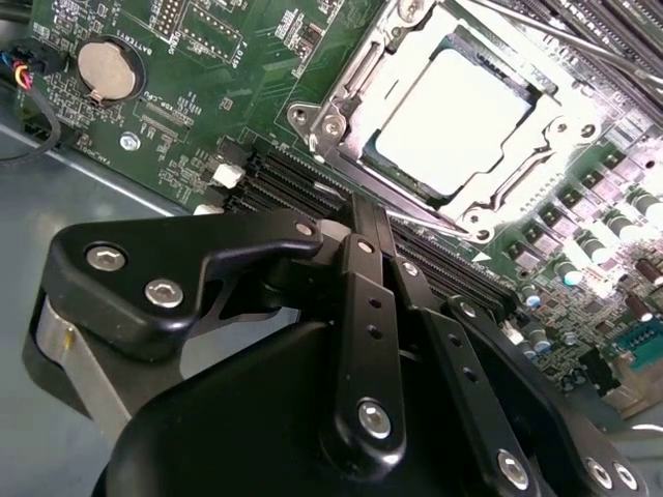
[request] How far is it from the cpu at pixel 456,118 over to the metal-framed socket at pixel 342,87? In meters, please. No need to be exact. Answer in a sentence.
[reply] The segment joining the cpu at pixel 456,118 and the metal-framed socket at pixel 342,87 has a length of 0.04 m.
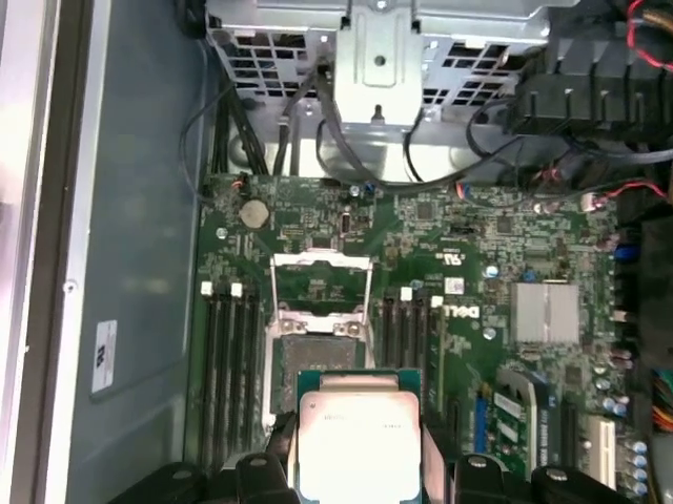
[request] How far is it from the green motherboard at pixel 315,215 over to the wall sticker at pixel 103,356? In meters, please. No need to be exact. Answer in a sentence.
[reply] The segment joining the green motherboard at pixel 315,215 and the wall sticker at pixel 103,356 has a length of 0.17 m.
